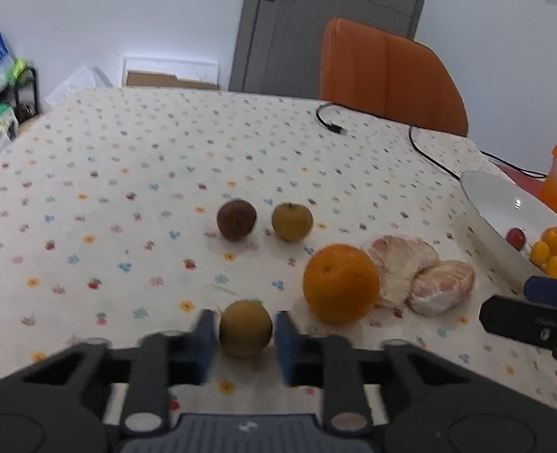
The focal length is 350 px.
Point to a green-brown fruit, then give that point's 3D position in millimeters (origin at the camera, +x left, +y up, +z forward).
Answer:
(292, 221), at (-9, 3, 229)

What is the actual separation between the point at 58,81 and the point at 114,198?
5.529ft

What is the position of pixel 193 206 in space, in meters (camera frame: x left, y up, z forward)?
(0.061, 0.015, 0.248)

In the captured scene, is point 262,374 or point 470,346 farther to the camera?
point 470,346

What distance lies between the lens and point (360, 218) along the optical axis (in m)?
0.285

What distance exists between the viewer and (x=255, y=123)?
407 mm

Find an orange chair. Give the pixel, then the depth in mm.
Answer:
(390,77), 712 mm

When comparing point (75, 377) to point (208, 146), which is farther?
point (208, 146)

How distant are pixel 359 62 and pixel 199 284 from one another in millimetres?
589

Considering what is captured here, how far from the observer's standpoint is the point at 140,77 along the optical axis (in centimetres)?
145.2

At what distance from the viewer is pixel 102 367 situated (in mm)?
78

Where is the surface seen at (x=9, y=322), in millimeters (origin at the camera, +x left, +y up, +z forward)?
(134, -48, 134)

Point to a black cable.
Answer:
(437, 163)

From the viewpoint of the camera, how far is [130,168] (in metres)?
0.272

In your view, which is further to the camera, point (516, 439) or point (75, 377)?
point (75, 377)

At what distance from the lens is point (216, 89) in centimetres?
157.7

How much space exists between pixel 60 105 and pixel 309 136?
312 mm

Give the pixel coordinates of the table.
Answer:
[138,166]

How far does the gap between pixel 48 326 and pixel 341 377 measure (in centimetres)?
14.3

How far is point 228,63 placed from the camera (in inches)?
61.75

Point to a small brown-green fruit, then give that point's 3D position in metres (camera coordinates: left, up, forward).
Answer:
(245, 328), at (0.014, -0.043, 0.143)

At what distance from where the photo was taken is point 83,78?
4.230ft

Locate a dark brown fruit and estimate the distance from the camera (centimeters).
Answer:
(235, 219), 21.9 centimeters
